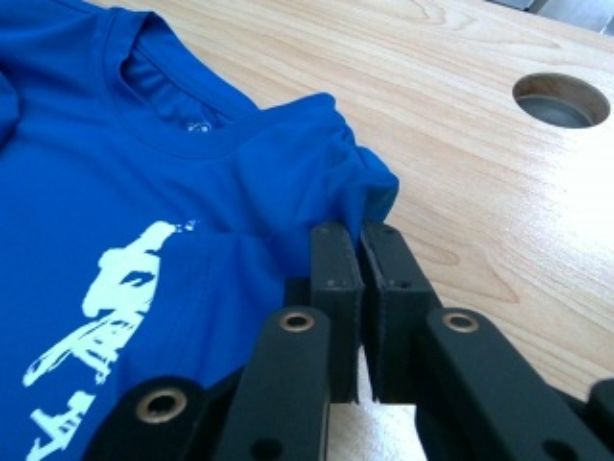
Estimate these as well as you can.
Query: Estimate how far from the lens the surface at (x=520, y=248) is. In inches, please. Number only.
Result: 6.6
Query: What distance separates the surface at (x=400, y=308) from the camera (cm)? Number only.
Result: 7.6
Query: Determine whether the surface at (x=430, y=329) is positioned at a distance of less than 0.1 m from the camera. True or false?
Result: true
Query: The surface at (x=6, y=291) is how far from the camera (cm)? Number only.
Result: 16.3
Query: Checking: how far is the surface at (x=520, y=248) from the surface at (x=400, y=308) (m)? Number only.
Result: 0.117
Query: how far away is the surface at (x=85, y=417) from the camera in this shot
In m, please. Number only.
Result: 0.134
